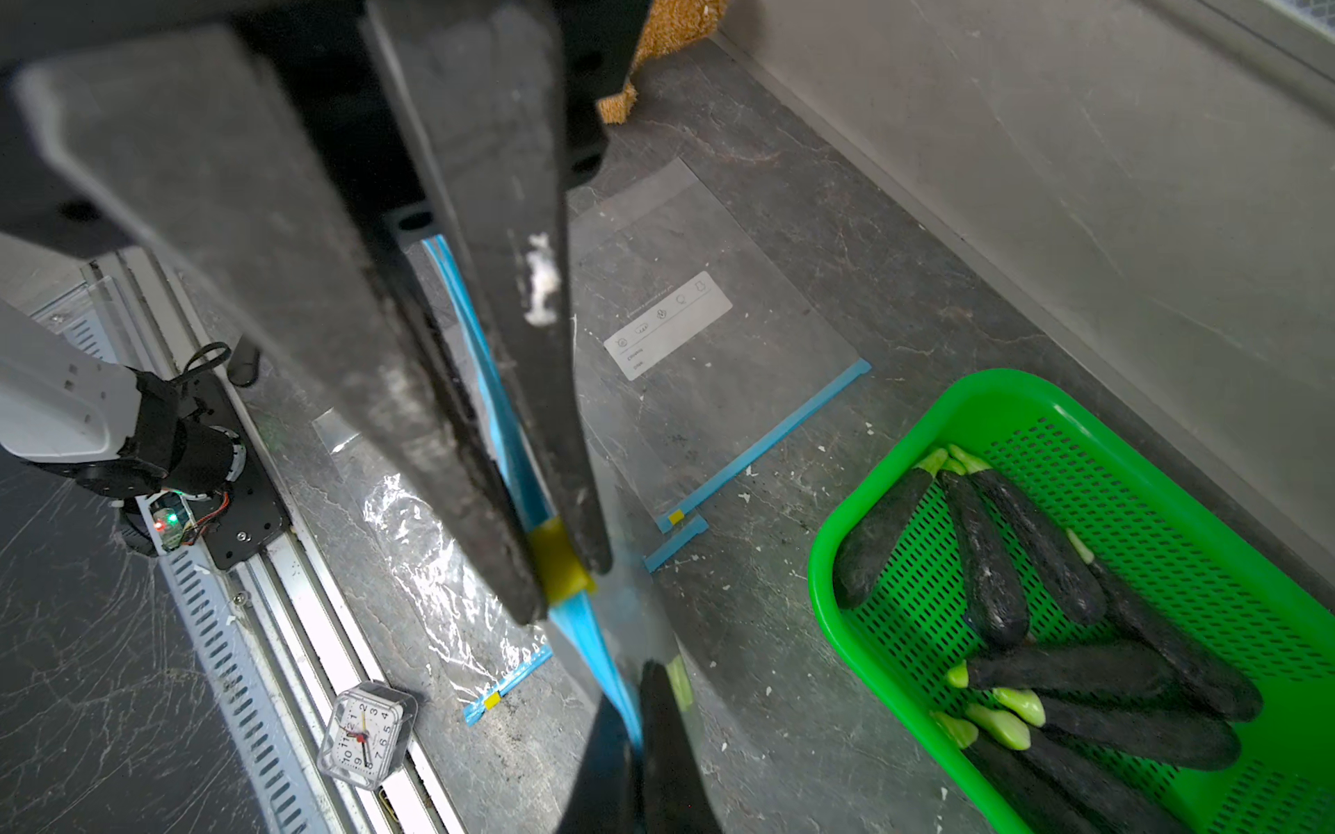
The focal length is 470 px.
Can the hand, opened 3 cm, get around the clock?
Nope

